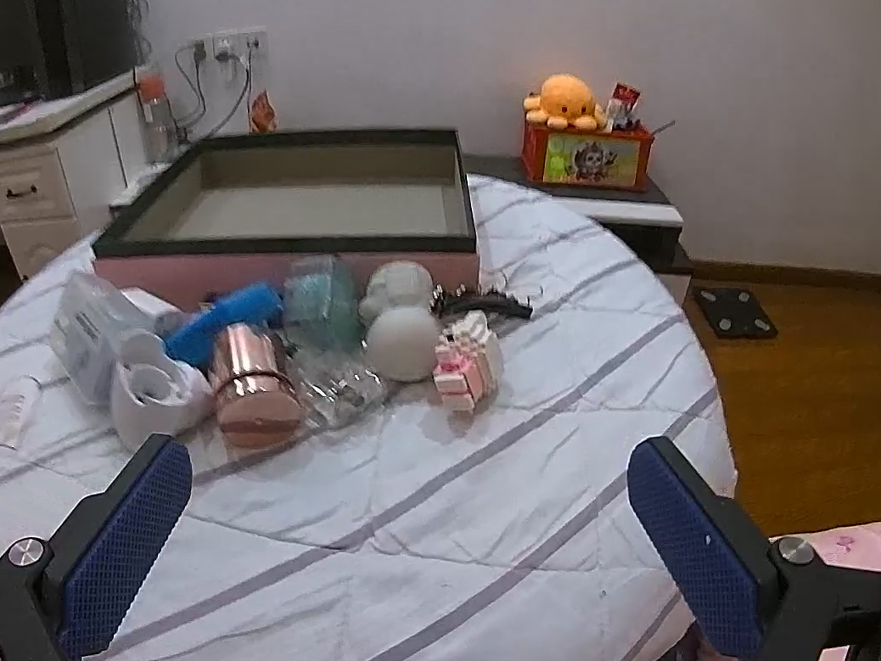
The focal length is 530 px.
[request] Camera-to-white ball located at (404, 338) range?
[reply] 29.5 cm
[request] Edge to edge, how wide is the white ball located at (404, 338)?
[reply] 3.9 cm
[request] If you stretched a string from the white ball located at (404, 338) straight to the orange plush located at (564, 103), how long would it be?
[reply] 110.3 cm
